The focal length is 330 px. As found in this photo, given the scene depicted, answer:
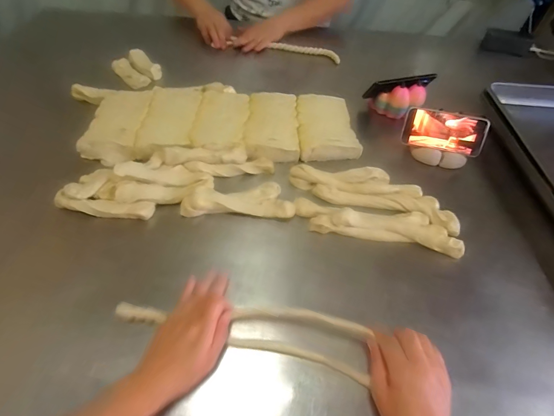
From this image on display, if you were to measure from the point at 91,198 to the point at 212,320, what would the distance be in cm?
30.8

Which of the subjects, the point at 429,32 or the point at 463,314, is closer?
the point at 463,314

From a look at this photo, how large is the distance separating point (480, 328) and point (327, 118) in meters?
0.471

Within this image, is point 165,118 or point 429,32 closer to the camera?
point 165,118

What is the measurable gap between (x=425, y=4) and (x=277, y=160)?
1.394m

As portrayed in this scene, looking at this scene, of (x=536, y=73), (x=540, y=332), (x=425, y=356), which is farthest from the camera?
(x=536, y=73)

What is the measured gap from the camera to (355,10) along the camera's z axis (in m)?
1.493

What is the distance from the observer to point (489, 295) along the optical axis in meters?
0.491

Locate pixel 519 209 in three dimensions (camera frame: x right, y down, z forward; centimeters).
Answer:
(46.9, 0.2, 63.4)

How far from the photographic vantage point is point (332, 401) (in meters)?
0.386

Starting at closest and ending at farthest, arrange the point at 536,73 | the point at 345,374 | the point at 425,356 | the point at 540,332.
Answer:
1. the point at 425,356
2. the point at 345,374
3. the point at 540,332
4. the point at 536,73

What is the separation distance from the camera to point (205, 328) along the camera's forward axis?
0.392 meters

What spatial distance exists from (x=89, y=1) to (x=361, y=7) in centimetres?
125.5

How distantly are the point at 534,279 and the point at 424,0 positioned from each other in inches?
58.22

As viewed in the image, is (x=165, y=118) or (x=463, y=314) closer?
(x=463, y=314)

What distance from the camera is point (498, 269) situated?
0.529 meters

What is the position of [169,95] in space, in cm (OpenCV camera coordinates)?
(-23.6, -24.7, 72.2)

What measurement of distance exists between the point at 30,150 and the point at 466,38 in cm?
184.3

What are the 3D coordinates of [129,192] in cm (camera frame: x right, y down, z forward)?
(-24.2, -2.6, 53.9)

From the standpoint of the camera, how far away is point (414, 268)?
20.39 inches

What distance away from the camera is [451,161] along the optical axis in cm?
67.1

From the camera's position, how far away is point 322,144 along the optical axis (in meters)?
0.642

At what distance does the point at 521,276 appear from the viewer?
0.515m
